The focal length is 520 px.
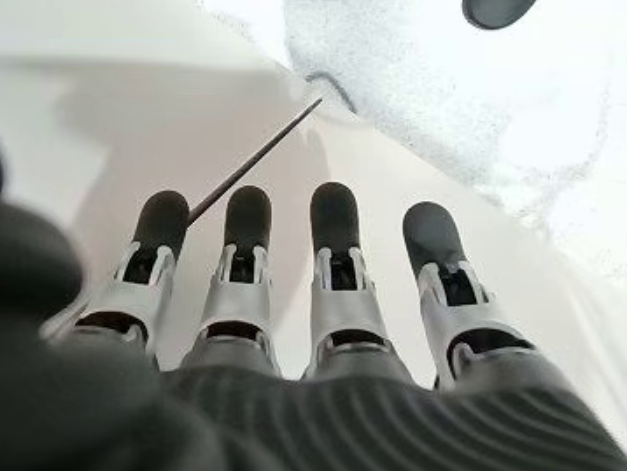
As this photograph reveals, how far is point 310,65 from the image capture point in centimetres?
55.5

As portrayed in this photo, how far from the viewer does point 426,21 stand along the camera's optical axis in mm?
530

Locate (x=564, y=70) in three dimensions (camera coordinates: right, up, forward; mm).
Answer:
(240, 161, 533)

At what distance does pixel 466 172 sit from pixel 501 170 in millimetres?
34

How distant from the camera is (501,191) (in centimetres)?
57.9

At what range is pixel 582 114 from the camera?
21.47 inches

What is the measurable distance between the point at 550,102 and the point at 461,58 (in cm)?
9.7

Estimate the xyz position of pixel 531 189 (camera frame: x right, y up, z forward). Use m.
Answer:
(0.224, 0.049, 0.575)

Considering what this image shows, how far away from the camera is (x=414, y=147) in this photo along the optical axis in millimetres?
571

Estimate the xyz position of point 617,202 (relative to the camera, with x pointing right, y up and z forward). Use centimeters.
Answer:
(30.5, 3.5, 57.3)

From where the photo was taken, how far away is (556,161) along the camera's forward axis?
0.56 m

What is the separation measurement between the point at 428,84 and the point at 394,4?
88mm

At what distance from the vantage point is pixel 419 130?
1.856 ft

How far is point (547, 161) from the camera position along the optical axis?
0.56 m

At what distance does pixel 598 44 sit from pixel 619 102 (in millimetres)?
60

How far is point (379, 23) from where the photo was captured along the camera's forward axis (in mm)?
534

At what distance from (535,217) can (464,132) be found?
0.12 meters
